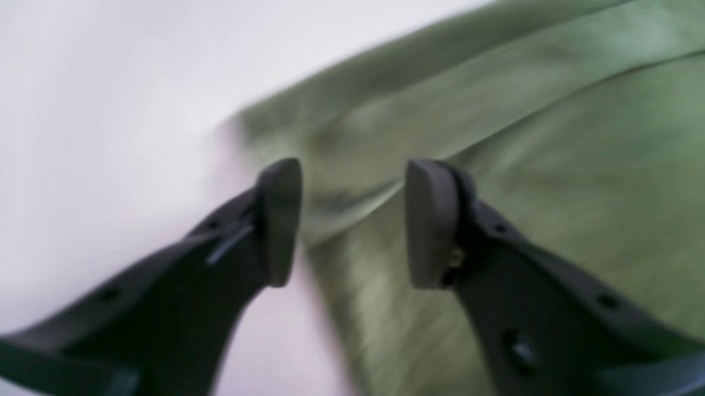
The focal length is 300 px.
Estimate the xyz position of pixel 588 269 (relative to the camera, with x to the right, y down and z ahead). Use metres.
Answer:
(0.110, 0.033, 0.142)

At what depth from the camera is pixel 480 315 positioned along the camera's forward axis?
0.279ft

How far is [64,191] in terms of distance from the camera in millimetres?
191

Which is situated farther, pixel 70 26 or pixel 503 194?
pixel 70 26

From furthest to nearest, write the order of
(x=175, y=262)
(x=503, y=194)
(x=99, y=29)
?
(x=99, y=29)
(x=503, y=194)
(x=175, y=262)

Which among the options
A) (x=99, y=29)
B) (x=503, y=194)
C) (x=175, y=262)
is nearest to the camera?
(x=175, y=262)

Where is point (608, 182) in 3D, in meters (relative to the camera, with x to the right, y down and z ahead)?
(0.125, -0.009, 0.148)

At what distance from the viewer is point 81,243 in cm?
18.3

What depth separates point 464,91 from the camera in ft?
0.54

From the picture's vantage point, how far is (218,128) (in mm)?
180

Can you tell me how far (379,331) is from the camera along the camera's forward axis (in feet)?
0.49

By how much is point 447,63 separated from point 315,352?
17.2 centimetres

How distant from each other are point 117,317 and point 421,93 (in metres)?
0.16

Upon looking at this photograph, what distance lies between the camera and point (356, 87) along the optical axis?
0.562ft

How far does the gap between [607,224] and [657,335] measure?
0.12 meters

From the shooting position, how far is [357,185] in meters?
0.16

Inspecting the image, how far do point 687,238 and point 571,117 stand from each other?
79 mm

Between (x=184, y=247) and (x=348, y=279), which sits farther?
(x=348, y=279)

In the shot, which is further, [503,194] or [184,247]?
[503,194]

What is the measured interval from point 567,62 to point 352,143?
123 mm

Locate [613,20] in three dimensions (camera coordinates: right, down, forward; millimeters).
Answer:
(140, -99, 161)

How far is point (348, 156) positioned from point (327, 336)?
0.315 feet

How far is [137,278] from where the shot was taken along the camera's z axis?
0.194ft
